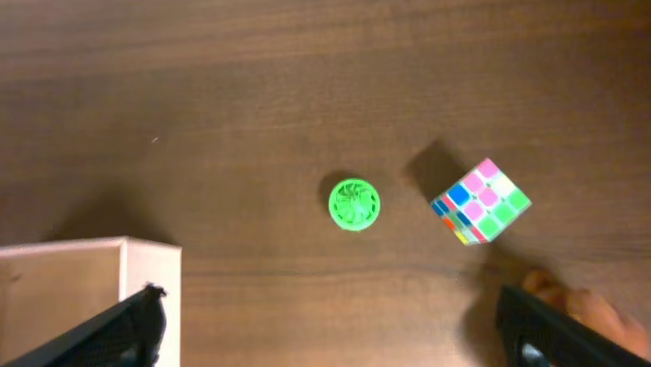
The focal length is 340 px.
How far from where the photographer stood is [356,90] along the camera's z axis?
16.03 inches

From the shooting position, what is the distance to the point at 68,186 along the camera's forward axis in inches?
15.04

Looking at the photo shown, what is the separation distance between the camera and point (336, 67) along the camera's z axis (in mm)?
417

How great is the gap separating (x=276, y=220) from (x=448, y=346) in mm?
213

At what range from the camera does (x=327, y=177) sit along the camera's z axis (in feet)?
1.248

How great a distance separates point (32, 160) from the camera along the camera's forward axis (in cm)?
39.1

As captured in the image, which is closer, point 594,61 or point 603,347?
point 603,347

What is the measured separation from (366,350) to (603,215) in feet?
0.949

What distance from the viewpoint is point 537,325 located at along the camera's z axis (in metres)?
0.078

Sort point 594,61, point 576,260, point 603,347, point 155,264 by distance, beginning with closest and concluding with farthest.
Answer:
point 603,347
point 155,264
point 576,260
point 594,61

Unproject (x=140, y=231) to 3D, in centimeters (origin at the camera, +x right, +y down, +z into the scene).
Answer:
(-20.1, 5.2, 36.8)

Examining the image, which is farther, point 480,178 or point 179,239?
point 179,239

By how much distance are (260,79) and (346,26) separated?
129mm

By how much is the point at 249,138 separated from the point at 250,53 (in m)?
0.114

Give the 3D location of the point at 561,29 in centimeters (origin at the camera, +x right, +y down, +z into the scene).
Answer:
(29.5, -19.3, 42.7)

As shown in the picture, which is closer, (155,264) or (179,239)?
(155,264)

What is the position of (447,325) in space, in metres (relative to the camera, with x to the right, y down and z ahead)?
(0.121, 0.140, 0.341)

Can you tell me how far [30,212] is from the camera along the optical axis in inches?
14.78

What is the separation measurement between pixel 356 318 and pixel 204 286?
0.523ft

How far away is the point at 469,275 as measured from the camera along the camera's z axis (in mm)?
353

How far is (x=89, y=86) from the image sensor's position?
1.362 feet

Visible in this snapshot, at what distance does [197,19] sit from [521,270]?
48.3cm

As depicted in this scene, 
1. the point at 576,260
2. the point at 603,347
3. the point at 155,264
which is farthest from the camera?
the point at 576,260
